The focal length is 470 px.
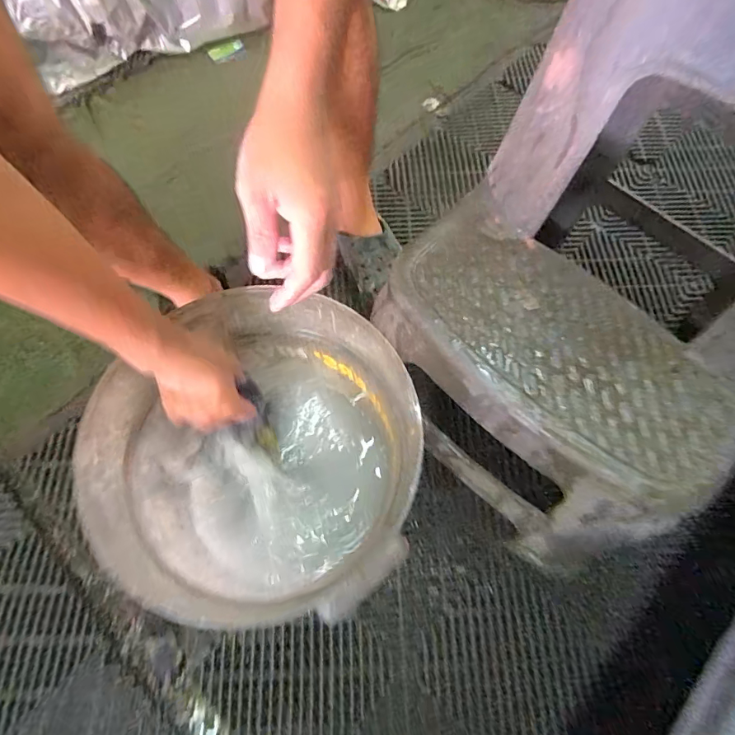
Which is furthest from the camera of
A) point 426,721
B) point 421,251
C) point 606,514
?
point 426,721

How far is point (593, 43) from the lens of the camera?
1.204ft

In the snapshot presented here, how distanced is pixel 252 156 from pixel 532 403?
0.320 metres

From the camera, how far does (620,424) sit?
1.430 feet

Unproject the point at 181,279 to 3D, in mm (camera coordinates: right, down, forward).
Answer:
(-257, -121, 650)

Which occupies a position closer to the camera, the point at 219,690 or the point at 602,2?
the point at 602,2

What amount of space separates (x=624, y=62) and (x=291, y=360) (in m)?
0.447

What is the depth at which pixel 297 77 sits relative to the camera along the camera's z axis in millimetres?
309

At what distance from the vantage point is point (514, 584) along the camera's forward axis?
0.641 meters

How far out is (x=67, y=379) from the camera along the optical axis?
771mm

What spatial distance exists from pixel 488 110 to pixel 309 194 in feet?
2.921

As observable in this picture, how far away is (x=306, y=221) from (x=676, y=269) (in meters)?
0.783

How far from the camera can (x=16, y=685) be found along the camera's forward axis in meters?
0.594

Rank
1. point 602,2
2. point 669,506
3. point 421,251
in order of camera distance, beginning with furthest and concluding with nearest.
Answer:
point 421,251
point 669,506
point 602,2

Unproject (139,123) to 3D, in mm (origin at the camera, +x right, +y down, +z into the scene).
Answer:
(-526, -564, 1085)

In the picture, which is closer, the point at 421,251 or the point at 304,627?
the point at 421,251

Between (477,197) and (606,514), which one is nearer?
(606,514)

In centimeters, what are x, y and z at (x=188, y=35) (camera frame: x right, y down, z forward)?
(-40.7, -75.5, 106.9)

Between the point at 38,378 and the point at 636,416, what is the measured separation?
2.807ft

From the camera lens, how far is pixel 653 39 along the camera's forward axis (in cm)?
33.7

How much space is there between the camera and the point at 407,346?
1.701ft

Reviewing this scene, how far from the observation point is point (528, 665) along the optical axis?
23.42 inches

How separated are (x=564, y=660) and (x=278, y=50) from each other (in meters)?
0.716
